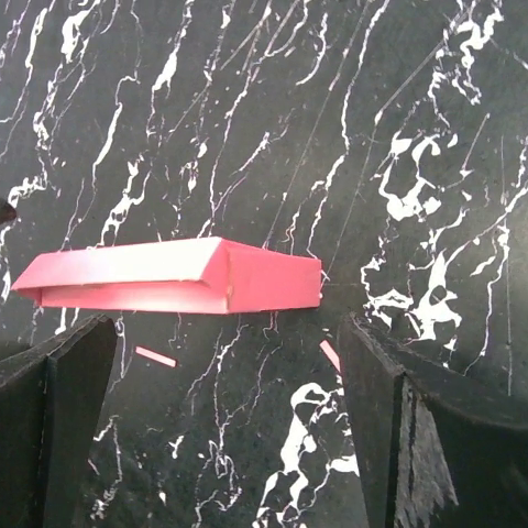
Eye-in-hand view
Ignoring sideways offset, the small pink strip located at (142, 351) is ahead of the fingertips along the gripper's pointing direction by 78 millimeters.
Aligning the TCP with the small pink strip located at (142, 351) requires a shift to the left.
